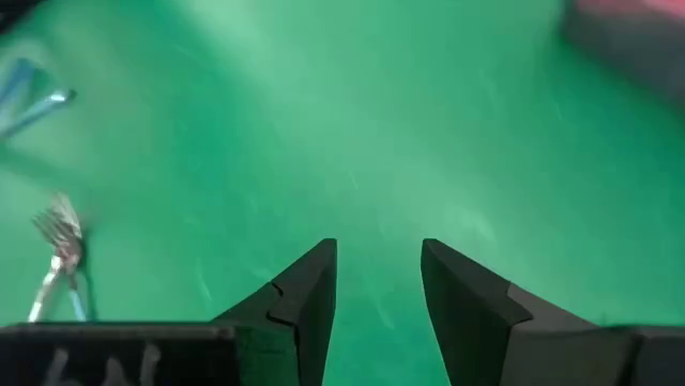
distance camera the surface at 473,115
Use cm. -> 24.7
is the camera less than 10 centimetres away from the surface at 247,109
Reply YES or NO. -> NO
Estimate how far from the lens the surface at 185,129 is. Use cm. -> 32.0
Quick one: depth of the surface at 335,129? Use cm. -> 27.5
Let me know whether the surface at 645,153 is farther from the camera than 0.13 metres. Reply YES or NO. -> YES
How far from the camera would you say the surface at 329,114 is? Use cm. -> 28.2
